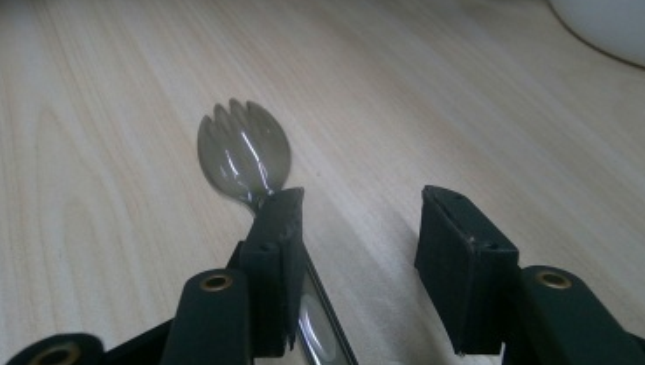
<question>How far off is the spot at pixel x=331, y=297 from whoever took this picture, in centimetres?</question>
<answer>The spot at pixel x=331, y=297 sits about 10.8 cm away.</answer>
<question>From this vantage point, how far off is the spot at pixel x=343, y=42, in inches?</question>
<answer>6.5 in from the camera.</answer>
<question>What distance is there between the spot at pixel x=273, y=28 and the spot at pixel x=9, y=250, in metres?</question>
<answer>Estimated: 0.129 m.</answer>
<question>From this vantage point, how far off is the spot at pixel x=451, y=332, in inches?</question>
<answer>Somewhere near 2.9 in.</answer>
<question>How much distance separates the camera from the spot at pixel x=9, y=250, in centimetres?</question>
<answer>Roughly 12.1 cm from the viewpoint.</answer>
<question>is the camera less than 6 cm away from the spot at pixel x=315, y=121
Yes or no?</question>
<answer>No</answer>
